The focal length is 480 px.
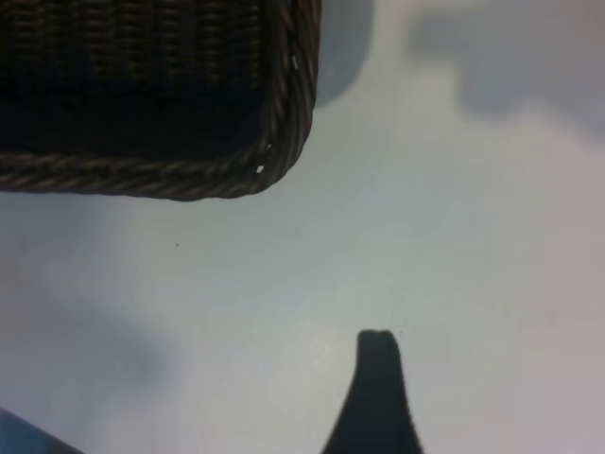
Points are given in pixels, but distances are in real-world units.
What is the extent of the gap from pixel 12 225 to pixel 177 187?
17.8cm

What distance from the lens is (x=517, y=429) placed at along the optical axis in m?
0.289

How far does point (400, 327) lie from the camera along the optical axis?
11.82 inches

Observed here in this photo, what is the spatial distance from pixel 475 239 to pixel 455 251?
0.54 inches

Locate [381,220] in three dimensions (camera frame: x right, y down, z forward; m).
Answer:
(0.047, 0.003, 0.302)

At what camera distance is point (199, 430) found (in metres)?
0.323

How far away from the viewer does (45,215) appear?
0.340 metres

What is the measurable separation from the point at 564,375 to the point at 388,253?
12.2cm

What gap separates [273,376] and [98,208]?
0.537ft

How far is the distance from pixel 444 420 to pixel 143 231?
22.7 centimetres

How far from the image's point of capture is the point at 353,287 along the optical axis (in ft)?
1.000

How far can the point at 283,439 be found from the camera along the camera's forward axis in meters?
0.314

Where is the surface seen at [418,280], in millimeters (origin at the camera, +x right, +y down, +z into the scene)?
(69, 39, 298)

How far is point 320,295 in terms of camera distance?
0.308 meters

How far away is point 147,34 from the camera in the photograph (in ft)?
0.994

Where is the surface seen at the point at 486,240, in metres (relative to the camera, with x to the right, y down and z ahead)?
(0.108, 0.015, 0.292)

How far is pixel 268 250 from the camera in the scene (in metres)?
0.314

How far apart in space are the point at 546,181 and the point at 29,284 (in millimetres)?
346
